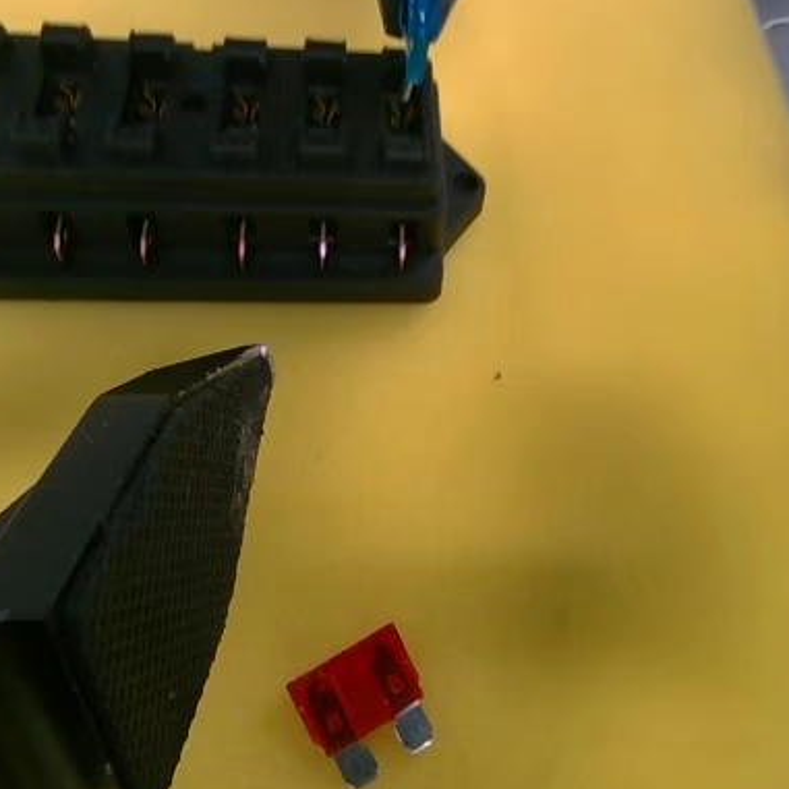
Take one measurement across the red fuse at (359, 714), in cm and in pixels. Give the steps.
Actual size ≈ 1.7 cm
Edge pixels: (315, 741), (418, 680)
Size in pixels = sqrt((418 - 315)^2 + (741 - 680)^2) = 120 px
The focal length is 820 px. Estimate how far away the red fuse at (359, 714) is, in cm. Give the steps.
Depth = focal length * actual size / size in pixels = 820 * 1.7 / 120 = 11.6 cm
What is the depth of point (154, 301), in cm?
15.7
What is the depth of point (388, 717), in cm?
12.2
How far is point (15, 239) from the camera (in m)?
0.148
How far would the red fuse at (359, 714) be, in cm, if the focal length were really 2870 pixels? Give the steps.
Depth = focal length * actual size / size in pixels = 2870 * 1.7 / 120 = 40.7 cm
